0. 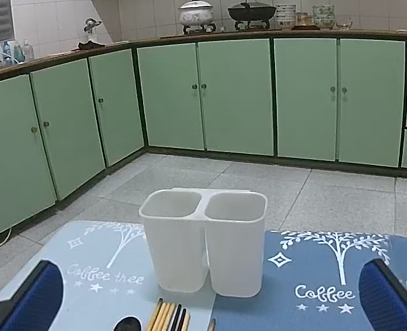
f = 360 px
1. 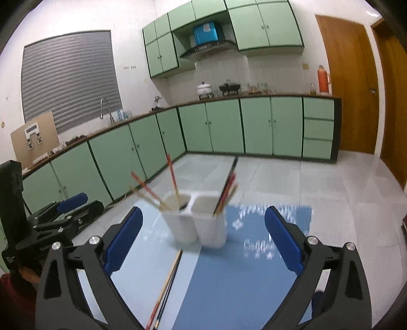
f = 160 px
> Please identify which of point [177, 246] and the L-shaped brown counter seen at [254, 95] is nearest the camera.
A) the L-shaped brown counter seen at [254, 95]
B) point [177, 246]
B)
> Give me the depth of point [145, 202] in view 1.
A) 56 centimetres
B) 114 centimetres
A)
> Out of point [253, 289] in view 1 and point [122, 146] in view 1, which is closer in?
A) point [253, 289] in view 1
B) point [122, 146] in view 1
A)
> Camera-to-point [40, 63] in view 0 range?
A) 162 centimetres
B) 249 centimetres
A)
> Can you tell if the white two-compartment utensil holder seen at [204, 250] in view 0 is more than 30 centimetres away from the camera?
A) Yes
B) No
A)
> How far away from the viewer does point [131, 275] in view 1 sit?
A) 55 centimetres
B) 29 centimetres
B)
